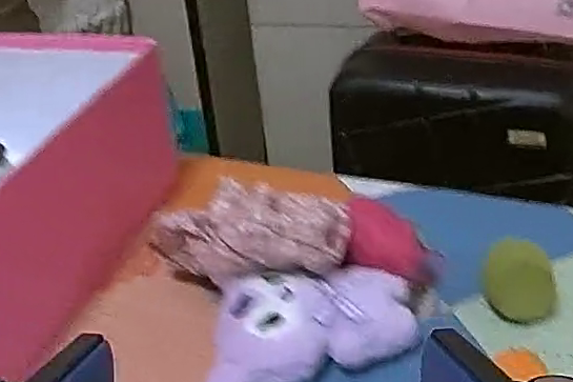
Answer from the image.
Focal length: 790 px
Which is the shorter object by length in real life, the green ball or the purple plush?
green ball
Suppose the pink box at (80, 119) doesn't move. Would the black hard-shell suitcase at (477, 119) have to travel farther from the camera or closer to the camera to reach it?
closer
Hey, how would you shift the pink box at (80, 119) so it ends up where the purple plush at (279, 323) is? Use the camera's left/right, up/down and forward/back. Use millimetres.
right 112 / down 105 / back 56
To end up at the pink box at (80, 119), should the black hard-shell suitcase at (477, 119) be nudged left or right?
left
